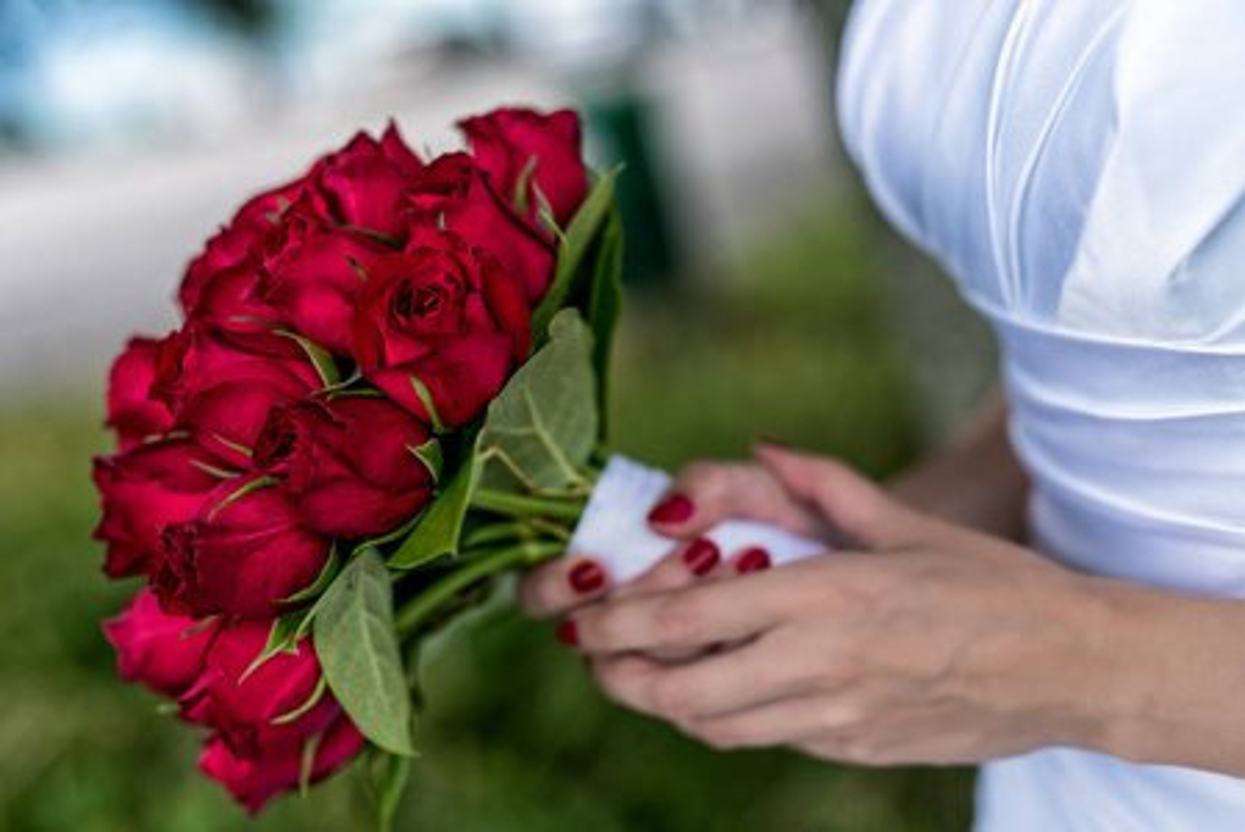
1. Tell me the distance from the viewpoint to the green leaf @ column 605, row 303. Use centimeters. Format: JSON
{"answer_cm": 64.0}
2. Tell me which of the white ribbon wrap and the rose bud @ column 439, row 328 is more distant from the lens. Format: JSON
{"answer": "white ribbon wrap"}
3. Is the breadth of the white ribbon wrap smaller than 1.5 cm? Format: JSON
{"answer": false}
